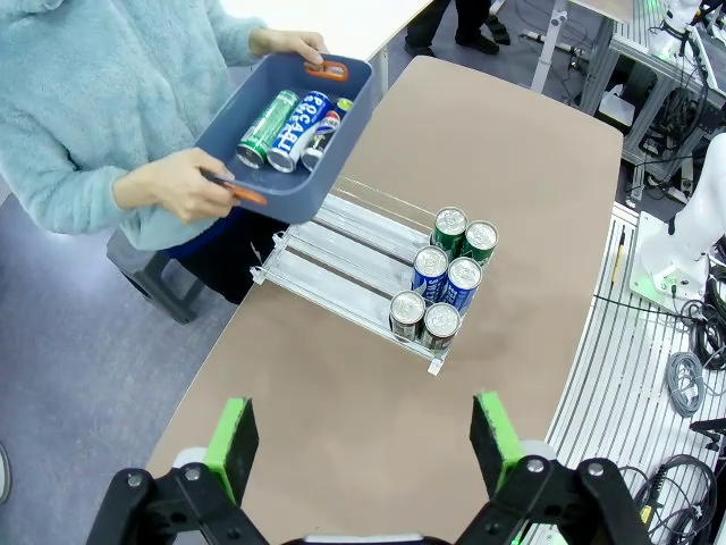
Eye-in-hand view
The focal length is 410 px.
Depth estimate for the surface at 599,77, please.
4.9 ft
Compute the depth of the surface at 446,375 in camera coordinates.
2.2 ft
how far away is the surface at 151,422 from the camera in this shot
4.9 ft
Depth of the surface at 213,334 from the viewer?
5.4 ft
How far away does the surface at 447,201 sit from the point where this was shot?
2.6 ft
